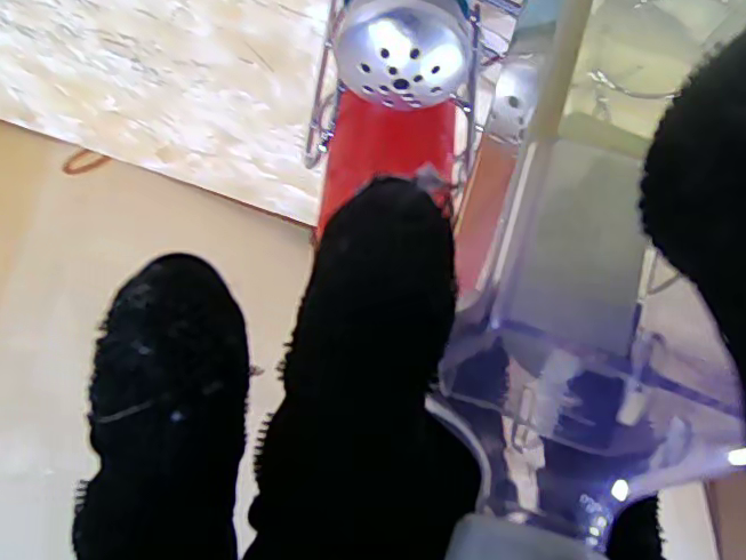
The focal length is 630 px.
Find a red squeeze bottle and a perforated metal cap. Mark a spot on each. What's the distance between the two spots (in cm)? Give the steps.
Red squeeze bottle: at (390, 141), depth ≈ 19.5 cm
Perforated metal cap: at (404, 61), depth ≈ 16.6 cm
Difference in the image plane ≈ 1.4 cm
Depth difference = 19.5 - 16.6 = 2.9 cm
Straight-line distance = sqrt(difference in the image plane^2 + depth difference^2) = sqrt(1.4^2 + 2.9^2) = 3.2 cm
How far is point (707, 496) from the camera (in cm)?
60.2
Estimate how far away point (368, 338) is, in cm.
8.8
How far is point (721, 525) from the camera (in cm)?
60.0
